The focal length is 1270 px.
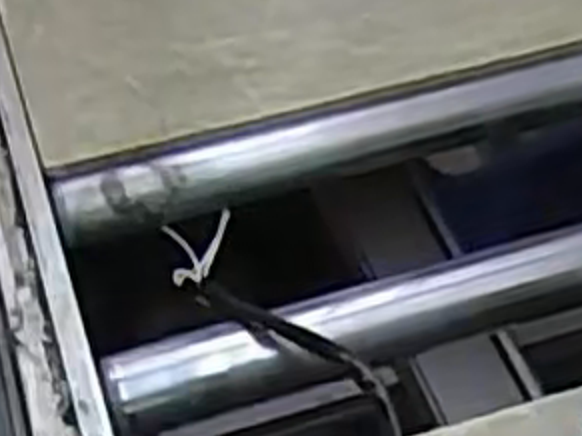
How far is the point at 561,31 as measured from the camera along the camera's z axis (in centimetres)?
90.1

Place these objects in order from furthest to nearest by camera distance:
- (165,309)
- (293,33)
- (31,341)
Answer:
1. (293,33)
2. (165,309)
3. (31,341)

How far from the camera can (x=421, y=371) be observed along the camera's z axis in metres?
1.009

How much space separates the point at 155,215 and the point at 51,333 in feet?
0.455

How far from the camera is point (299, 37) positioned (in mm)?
877

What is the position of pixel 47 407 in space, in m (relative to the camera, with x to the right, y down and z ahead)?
(-0.132, 0.102, 0.684)

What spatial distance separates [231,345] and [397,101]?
0.233m

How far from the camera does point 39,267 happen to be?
2.464 ft

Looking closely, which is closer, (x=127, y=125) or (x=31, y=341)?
(x=31, y=341)

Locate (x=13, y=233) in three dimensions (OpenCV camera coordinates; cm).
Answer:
(-16.9, 0.9, 76.6)

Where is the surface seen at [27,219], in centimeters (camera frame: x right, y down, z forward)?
(-16.3, 0.1, 77.6)

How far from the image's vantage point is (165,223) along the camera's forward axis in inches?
33.00

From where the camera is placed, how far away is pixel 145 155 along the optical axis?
0.815 meters

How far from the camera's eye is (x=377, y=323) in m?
0.762

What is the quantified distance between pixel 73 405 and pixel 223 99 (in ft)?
0.814

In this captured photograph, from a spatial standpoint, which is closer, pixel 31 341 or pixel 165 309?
pixel 31 341

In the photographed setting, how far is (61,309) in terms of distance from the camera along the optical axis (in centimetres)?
73.1

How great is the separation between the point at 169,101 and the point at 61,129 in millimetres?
75

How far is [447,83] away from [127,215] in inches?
9.41

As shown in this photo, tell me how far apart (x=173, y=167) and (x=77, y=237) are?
3.02 inches

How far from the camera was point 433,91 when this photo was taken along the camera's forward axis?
2.862 ft

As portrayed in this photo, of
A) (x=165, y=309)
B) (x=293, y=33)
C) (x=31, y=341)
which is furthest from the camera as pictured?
(x=293, y=33)
